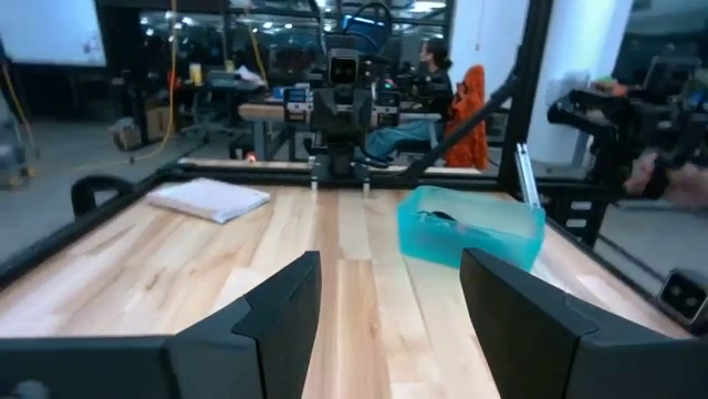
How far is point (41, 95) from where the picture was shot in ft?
15.32

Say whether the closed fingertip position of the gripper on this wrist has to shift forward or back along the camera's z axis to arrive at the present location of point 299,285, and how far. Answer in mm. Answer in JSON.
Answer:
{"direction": "back", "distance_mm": 30}

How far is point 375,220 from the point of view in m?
0.61

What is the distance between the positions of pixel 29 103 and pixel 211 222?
5.94 m

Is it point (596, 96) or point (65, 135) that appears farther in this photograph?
point (65, 135)

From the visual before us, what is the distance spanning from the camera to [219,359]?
0.04 metres

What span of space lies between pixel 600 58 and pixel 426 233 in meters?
4.19

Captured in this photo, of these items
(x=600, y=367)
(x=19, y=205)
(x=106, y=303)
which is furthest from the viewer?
(x=19, y=205)

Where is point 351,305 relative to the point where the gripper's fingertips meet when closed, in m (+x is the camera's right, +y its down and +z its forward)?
(-0.017, 0.093, 0.283)

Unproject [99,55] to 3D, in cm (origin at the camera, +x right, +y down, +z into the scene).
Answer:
(-327.2, -185.5, 447.9)

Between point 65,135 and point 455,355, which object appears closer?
point 455,355

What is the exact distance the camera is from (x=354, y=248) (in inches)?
20.20

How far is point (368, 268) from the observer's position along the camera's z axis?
463 millimetres

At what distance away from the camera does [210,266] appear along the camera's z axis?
0.45 meters

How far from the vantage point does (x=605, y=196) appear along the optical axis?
2.605 ft

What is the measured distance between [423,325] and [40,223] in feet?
9.89

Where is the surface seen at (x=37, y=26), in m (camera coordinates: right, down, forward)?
(-3.817, -2.101, 4.228)

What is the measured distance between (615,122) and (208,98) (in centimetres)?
455.6

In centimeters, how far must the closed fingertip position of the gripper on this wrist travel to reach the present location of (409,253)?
39.8

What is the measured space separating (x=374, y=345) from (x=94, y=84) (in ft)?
19.36

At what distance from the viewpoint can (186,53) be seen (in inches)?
167.99

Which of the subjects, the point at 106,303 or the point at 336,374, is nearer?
the point at 336,374

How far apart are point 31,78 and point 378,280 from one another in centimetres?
615.7

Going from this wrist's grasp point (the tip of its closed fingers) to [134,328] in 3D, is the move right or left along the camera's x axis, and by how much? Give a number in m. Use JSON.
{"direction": "left", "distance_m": 0.224}

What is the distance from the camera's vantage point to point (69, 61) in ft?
14.48

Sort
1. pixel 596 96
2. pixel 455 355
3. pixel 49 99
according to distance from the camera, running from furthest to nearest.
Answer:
pixel 49 99
pixel 596 96
pixel 455 355

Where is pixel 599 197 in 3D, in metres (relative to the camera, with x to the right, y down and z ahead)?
(0.540, -0.011, 0.794)
